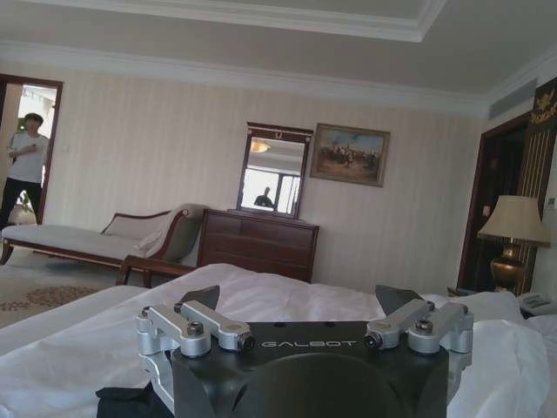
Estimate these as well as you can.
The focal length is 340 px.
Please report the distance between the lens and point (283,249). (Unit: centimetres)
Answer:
about 327.5 centimetres
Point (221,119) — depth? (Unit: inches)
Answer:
about 150.1 inches
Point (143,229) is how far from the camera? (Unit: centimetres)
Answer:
about 372.8 centimetres
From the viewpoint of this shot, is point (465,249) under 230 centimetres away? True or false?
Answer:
false
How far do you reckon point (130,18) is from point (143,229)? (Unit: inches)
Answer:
about 80.1 inches
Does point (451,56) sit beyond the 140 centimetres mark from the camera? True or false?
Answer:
true
